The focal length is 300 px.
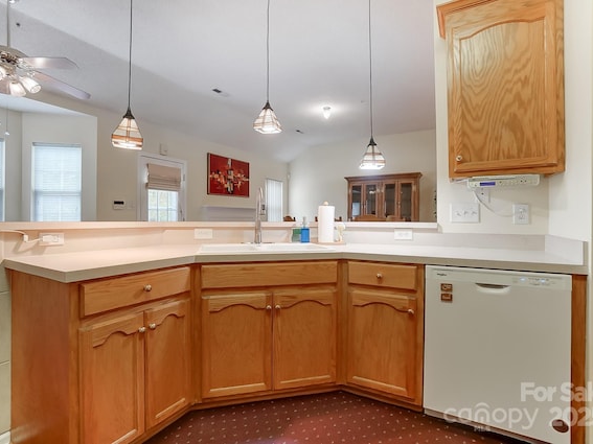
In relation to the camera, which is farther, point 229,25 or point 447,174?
point 229,25

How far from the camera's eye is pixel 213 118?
482 cm

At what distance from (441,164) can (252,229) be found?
51.6 inches

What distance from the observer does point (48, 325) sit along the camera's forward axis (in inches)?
45.2

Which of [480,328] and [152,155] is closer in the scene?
[480,328]

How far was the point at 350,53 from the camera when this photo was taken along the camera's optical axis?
312 centimetres

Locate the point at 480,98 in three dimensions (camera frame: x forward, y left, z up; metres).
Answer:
(1.57, -0.94, 0.63)

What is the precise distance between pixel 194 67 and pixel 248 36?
37.2 inches

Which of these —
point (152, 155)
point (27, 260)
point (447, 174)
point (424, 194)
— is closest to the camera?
point (27, 260)

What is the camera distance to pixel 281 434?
1.42m

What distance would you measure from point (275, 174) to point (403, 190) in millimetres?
2861

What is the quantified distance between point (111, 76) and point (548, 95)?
4.05 metres

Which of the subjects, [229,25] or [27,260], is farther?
[229,25]

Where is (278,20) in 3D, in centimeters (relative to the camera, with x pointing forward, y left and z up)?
(256, 15, 171)

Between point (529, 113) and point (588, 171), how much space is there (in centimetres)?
39

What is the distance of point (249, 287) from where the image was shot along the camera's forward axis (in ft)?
5.21

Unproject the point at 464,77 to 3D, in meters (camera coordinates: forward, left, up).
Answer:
(1.60, -0.88, 0.76)

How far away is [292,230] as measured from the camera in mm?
2236

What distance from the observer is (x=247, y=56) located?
3196mm

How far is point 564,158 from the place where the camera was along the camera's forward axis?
1433mm

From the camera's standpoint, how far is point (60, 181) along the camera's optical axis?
4.04 m

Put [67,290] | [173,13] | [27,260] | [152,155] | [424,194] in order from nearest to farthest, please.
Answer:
[67,290] < [27,260] < [173,13] < [152,155] < [424,194]

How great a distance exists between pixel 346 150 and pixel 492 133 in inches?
203
